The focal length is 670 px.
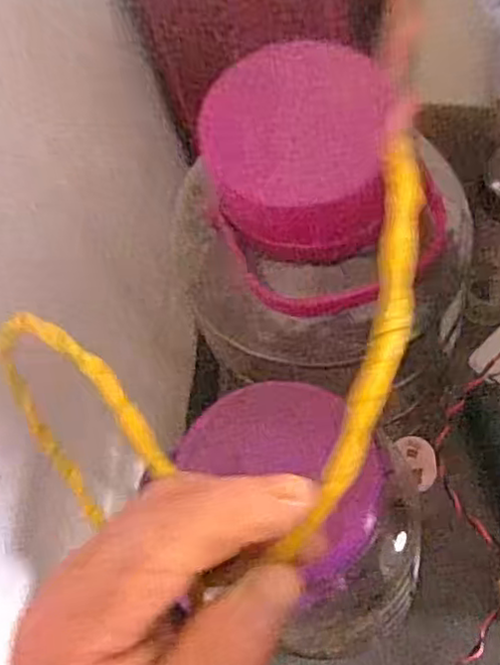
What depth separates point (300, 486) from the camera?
0.180 metres

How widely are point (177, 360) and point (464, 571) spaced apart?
0.352 meters

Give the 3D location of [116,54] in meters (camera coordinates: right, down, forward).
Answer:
(-0.094, -0.203, 0.641)

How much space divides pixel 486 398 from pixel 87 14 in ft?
1.522

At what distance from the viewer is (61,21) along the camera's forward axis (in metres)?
0.578

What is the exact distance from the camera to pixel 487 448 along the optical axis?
0.672 meters

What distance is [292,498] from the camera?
0.585 feet

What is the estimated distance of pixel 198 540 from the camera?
6.84 inches

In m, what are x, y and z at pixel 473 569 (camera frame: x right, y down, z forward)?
(0.217, 0.231, 0.602)

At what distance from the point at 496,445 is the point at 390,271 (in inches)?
21.51

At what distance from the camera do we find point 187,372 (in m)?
0.712

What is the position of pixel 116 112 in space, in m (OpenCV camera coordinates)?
(-0.097, -0.162, 0.641)

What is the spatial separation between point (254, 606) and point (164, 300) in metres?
0.517

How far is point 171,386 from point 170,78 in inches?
10.41

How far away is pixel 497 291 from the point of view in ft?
2.444

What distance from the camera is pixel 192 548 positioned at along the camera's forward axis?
0.173m

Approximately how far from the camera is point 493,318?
29.54 inches

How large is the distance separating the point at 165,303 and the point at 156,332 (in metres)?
0.031
